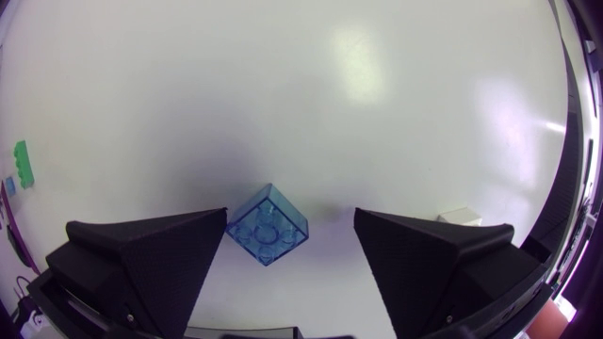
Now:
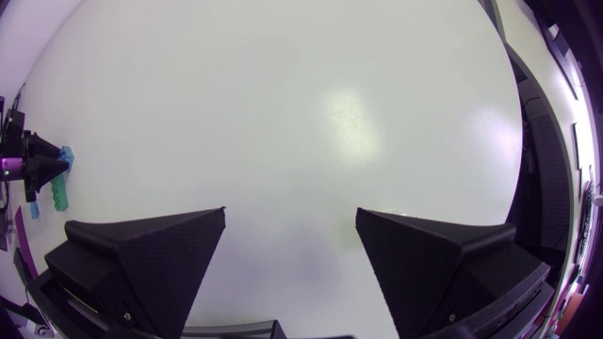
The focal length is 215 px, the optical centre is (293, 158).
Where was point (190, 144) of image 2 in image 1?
[167, 82]
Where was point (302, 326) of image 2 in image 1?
[326, 329]
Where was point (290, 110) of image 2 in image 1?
[356, 33]
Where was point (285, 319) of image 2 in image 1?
[307, 325]
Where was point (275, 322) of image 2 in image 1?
[295, 329]
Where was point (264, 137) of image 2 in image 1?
[307, 72]
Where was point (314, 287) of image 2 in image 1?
[350, 295]
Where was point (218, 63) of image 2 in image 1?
out of view
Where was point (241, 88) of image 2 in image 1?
out of view
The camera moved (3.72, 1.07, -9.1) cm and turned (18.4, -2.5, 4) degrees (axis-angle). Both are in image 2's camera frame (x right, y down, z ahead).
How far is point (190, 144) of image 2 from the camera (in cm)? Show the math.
Same point in image 1: (167, 82)
Lens distortion: too large to triangulate
Depth by eye ≈ 20.3 cm
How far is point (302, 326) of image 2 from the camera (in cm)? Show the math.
Same point in image 1: (326, 329)
Lens distortion: too large to triangulate
Depth by eye ≈ 18.1 cm
